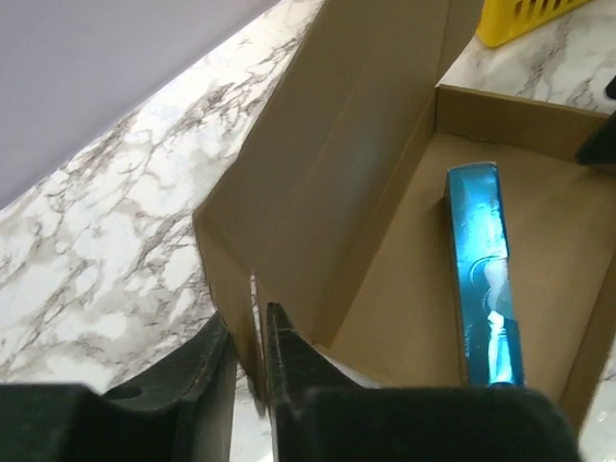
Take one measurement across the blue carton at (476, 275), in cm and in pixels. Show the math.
True size ≈ 3.6 cm
Opposite edges: (456, 278), (507, 273)
Size in the image = sqrt((507 - 456)^2 + (278 - 273)^2) = 51 px
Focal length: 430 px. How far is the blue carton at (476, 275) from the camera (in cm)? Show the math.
Distance from the camera = focal length * true size / size in the image = 430 * 3.6 / 51 = 30.4 cm
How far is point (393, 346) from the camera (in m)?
0.366
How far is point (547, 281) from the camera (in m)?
0.355
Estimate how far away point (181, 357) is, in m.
0.095
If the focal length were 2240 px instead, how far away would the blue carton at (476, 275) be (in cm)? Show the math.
Distance from the camera = focal length * true size / size in the image = 2240 * 3.6 / 51 = 158.1 cm
